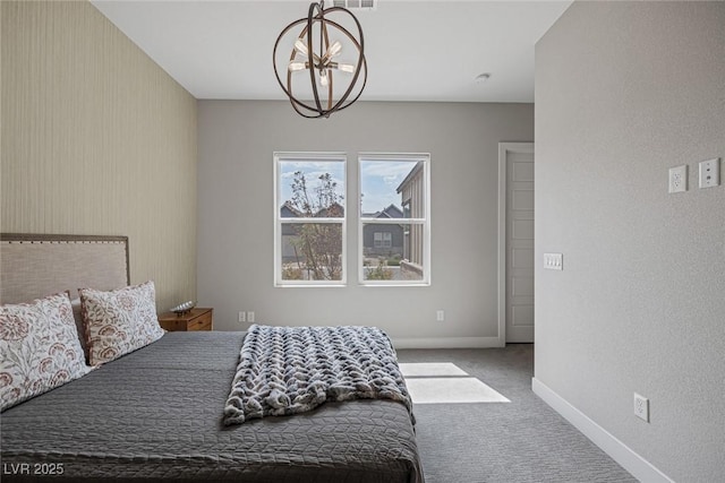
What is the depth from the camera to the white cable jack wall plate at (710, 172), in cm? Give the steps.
Opposite edges: (709, 159), (709, 187)
Real span parallel to the image plane: about 11.5 cm
Span in the image = 187 - 159 = 28 px
Focal length: about 400 px
Depth = focal length * real span / span in the image = 400 * 11.5 / 28 = 164.3 cm
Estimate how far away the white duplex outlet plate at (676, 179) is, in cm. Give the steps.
Opposite edges: (678, 166), (677, 192)
Real span parallel to the image plane: about 12.0 cm
Span in the image = sqrt((678 - 677)^2 + (192 - 166)^2) = 26 px
Depth = focal length * real span / span in the image = 400 * 12.0 / 26 = 184.6 cm
